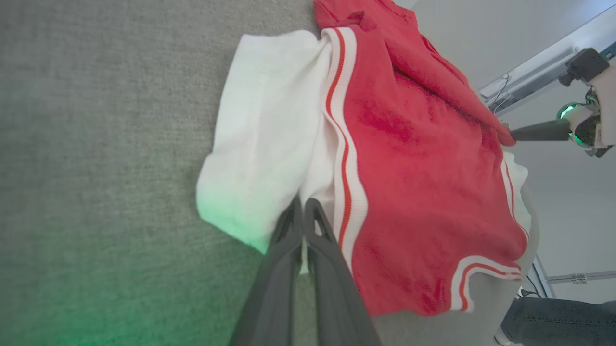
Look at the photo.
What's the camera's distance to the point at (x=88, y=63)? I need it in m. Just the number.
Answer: 0.096
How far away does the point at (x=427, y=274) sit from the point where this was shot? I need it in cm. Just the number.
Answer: 17.5
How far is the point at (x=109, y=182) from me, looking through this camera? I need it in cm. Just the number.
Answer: 8.5
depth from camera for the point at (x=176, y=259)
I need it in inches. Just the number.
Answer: 3.5
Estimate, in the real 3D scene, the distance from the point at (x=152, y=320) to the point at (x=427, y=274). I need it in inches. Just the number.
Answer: 6.9
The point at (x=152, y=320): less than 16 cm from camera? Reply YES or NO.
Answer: YES
